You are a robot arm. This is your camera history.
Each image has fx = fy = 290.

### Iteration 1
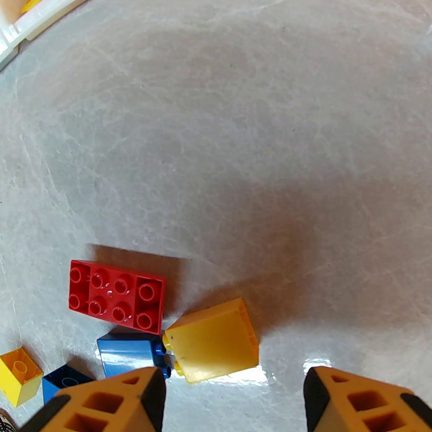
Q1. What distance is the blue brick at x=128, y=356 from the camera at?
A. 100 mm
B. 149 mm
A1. B


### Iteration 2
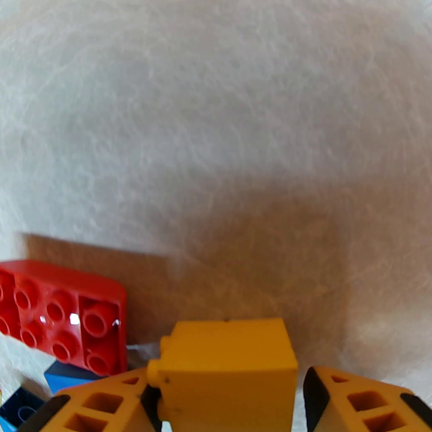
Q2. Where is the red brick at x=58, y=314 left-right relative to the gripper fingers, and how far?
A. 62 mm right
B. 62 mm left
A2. B

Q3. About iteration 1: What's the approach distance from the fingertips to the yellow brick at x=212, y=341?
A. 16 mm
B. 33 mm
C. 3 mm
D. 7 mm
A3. B

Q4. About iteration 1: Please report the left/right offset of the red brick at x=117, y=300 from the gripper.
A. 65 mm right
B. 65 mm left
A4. B

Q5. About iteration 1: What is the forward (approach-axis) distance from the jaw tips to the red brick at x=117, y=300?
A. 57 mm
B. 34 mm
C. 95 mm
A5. A

